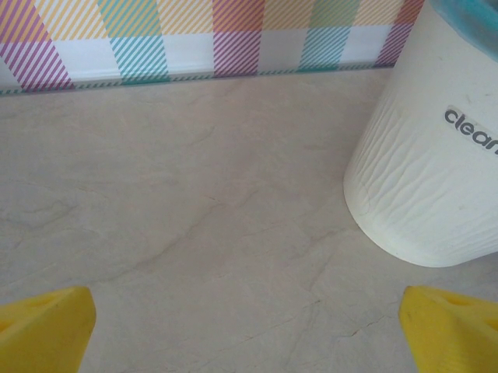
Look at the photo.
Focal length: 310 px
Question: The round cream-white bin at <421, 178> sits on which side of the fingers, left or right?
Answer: right

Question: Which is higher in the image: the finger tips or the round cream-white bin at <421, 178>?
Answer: The round cream-white bin at <421, 178>

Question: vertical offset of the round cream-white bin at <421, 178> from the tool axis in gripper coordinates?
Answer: 1.9 in down

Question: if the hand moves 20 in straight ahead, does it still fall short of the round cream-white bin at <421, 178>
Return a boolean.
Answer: False

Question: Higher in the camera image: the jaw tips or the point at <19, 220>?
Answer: The point at <19, 220>

